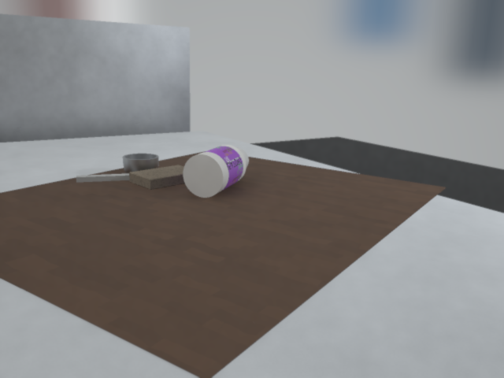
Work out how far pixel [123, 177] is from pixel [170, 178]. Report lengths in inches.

2.5 inches.

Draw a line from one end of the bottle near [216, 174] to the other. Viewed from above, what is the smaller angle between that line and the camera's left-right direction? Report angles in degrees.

70 degrees.

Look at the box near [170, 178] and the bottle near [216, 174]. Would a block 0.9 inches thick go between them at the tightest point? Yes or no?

No.

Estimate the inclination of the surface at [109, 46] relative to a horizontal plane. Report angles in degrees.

90 degrees.

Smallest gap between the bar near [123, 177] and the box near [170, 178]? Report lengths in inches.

0.3 inches.

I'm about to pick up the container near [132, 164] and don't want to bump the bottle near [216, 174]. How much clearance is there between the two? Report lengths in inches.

2.8 inches.

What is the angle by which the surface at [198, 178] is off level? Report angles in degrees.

90 degrees.

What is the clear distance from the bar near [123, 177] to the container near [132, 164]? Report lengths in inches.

0.2 inches.

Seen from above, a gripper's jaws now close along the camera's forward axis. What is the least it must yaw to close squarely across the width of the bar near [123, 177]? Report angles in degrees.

17 degrees.

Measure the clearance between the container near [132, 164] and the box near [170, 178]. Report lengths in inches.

0.4 inches.

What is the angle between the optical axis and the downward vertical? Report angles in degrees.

75 degrees.

